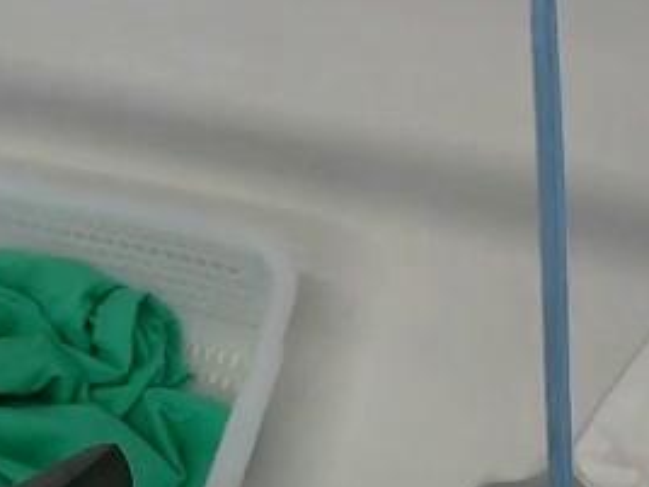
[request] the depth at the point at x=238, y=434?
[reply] Its depth is about 47.3 cm.
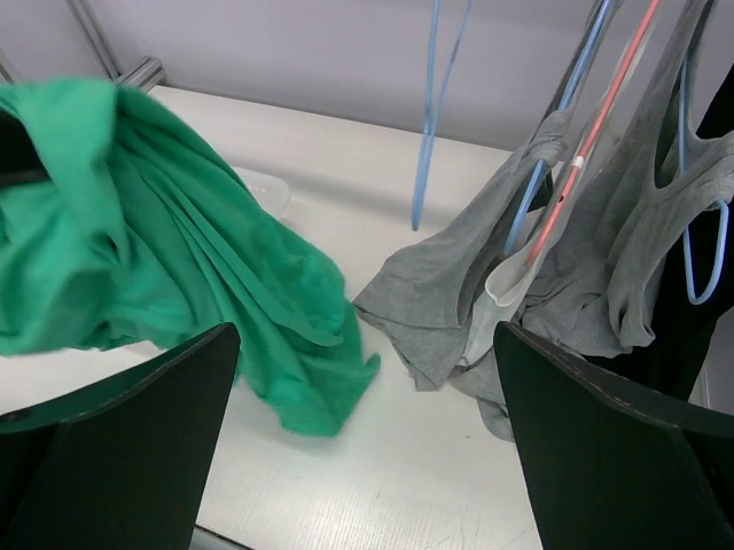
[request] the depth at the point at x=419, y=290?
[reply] Its depth is about 54.4 cm.
